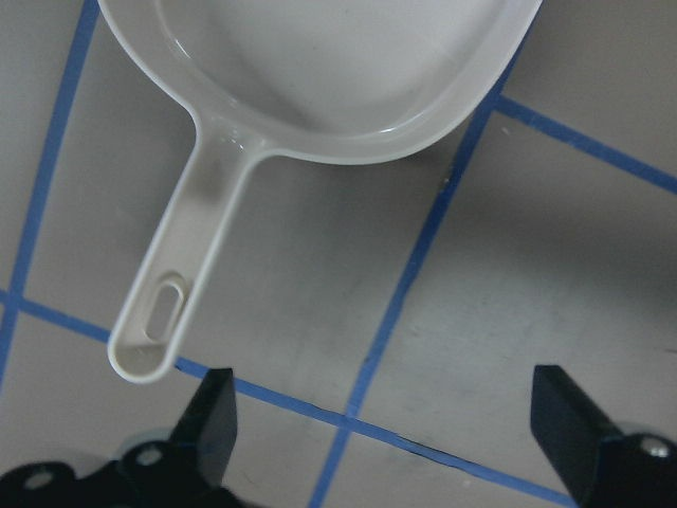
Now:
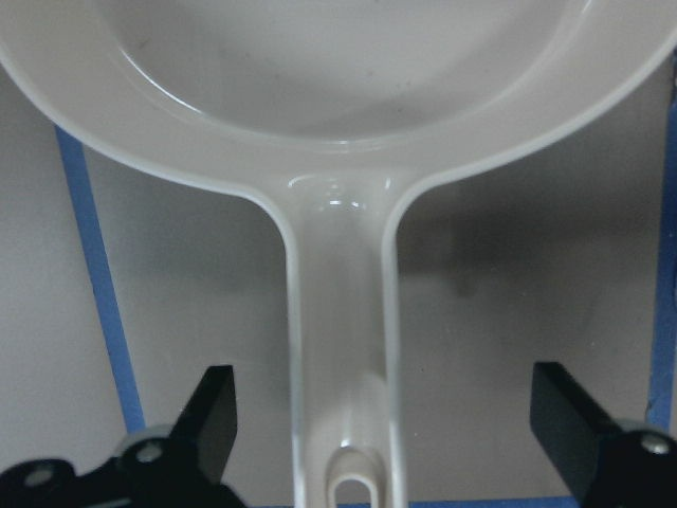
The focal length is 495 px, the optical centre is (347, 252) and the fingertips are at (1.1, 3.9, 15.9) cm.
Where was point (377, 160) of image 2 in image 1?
[264, 129]
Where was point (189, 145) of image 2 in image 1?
[168, 64]
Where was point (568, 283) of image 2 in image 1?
[349, 263]
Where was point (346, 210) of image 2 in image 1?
[235, 147]
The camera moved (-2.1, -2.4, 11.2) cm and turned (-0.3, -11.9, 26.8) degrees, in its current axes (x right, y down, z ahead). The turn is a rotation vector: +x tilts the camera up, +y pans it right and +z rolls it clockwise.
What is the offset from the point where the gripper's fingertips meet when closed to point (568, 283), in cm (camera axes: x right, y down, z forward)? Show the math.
Match in image 1: (349, 263)
Lens distortion: small
With the camera's turn undone = (349, 263) rotated by (0.3, 11.9, -26.8) degrees = (454, 235)
Parallax in x = 454 - 568 = -114 px
Pixels from centre = 454 - 347 = 107 px
Depth = (focal length * move right - pixels from centre * move ahead) / parallax = (495 * (-2.1) - 107 * 11.2) / (-114) = (-1039.5 - 1198.4) / (-114) = -2237.9 / (-114) = 19.6 cm
Right of the camera = (x - centre x) * depth / focal length = (568 - 347) * 19.6 / 495 = 8.8 cm
Down from the camera = (y - centre y) * depth / focal length = (283 - 252) * 19.6 / 495 = 1.2 cm
Offset = (right, down, depth) - fingertips = (8.8, 1.2, 19.6) - (1.1, 3.9, 15.9) = (7.7, -2.7, 3.7) cm
Between the fingers? no
